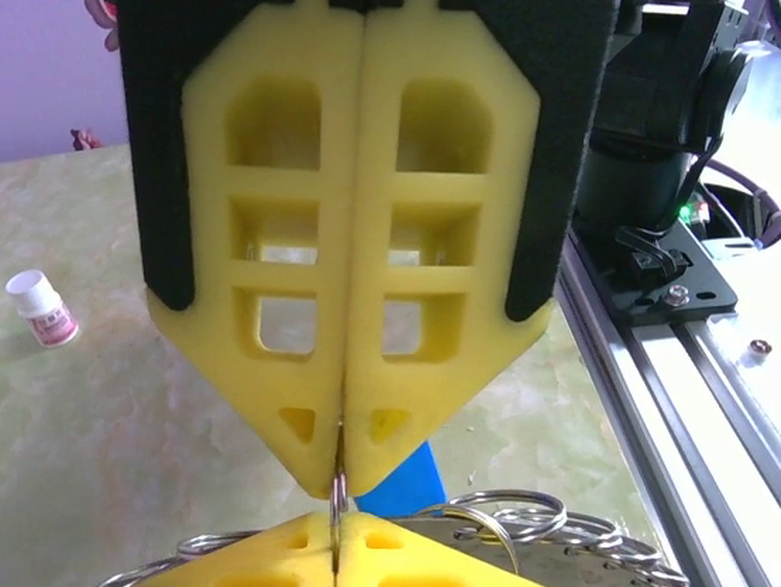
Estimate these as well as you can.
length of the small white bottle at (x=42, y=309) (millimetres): 56
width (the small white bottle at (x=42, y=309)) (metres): 0.026
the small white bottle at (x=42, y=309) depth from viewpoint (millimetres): 374
